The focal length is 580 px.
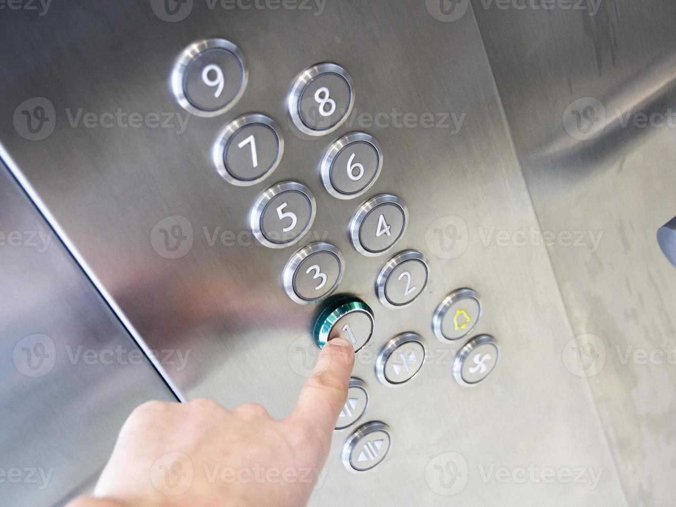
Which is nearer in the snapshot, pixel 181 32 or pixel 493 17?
pixel 181 32

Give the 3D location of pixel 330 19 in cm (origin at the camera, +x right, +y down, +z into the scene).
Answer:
(0, -14, 34)

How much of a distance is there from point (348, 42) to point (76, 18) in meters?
0.15

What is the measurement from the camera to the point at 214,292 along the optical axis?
0.37m

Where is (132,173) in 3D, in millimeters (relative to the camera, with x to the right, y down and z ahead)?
(-111, -43, 317)

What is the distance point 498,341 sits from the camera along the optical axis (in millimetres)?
512

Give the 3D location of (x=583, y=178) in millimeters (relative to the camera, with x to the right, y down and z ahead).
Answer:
(217, -66, 513)

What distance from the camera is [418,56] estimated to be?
1.24 ft

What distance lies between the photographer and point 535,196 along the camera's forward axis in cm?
49

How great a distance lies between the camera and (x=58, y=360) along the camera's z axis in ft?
1.18

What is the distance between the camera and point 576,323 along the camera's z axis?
0.55 metres

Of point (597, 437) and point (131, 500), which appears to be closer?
point (131, 500)

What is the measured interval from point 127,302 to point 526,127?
0.32 m

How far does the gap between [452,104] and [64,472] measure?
1.21 ft

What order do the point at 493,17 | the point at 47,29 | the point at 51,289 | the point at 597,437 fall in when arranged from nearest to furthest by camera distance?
the point at 47,29 < the point at 51,289 < the point at 493,17 < the point at 597,437

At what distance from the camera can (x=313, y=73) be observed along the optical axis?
0.34m

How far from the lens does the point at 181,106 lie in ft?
1.01

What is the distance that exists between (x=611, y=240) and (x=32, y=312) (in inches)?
19.4

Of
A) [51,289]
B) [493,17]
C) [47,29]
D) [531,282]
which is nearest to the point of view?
[47,29]

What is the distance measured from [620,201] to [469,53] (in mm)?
250

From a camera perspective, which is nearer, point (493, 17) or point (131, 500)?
point (131, 500)

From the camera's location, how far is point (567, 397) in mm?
572

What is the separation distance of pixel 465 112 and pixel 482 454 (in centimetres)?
33
